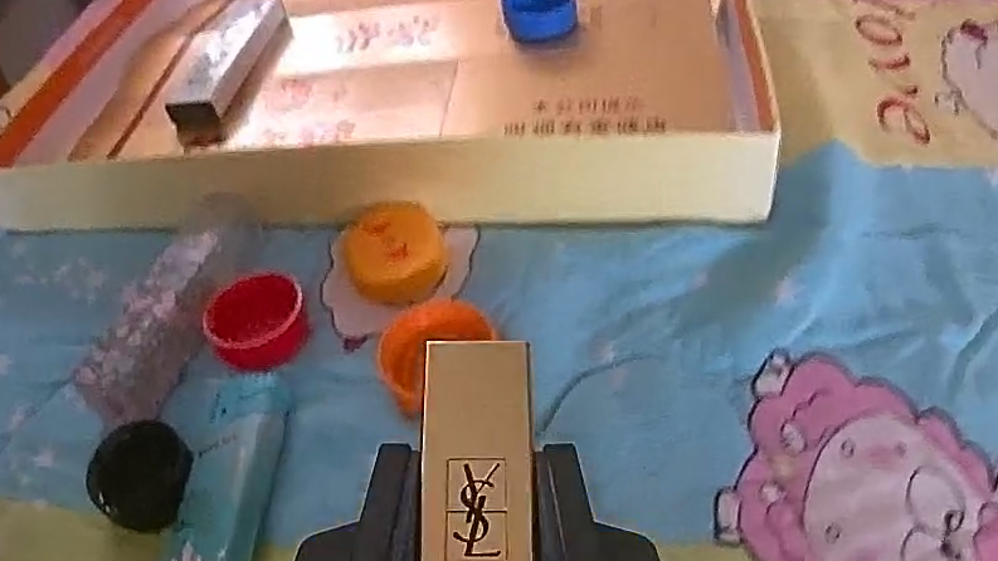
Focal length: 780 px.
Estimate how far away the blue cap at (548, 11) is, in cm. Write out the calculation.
Actual size ≈ 3.0 cm
Edges: (502, 17), (577, 8)
Size in pixels = √((577 - 502)² + (17 - 8)²) = 76 px
Distance = focal length · actual size / size in pixels = 780 · 3.0 / 76 = 30.8 cm
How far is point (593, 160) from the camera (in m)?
0.215
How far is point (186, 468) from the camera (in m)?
0.184
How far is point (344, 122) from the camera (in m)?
0.290
